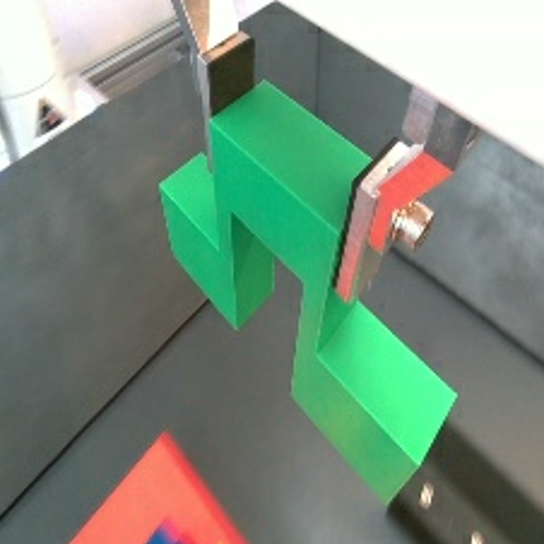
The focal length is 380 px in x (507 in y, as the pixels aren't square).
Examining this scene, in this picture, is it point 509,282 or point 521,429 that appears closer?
point 521,429

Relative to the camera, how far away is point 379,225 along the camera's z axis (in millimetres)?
113

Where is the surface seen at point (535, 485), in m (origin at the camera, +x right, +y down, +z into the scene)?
(0.269, 0.163, 0.383)

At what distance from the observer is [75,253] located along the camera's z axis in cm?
39.4

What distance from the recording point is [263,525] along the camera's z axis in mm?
358

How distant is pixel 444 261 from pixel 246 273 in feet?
1.252

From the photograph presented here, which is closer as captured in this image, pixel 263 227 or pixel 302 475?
pixel 263 227

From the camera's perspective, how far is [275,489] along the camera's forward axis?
0.375 meters

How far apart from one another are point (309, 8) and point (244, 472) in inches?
14.20

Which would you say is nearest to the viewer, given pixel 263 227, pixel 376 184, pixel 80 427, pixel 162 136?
pixel 376 184

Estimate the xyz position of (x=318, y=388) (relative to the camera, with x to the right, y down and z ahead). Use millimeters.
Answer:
(22, 42, 178)

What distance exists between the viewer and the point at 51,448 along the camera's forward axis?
0.376 m

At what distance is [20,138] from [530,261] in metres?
0.639

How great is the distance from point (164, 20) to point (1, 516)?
2.781 feet

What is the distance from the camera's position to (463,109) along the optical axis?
7.1 cm

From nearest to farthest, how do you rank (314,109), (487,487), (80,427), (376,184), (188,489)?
(376,184) → (188,489) → (487,487) → (80,427) → (314,109)

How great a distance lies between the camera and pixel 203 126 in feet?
1.577

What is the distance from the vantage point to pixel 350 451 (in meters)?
0.183

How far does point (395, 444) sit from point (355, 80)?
0.499 metres

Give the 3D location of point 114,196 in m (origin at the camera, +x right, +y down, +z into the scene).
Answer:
(-0.176, -0.063, 0.417)

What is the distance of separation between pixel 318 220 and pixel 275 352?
33.9cm

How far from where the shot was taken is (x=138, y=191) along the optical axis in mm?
433

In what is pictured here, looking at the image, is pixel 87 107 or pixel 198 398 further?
pixel 87 107
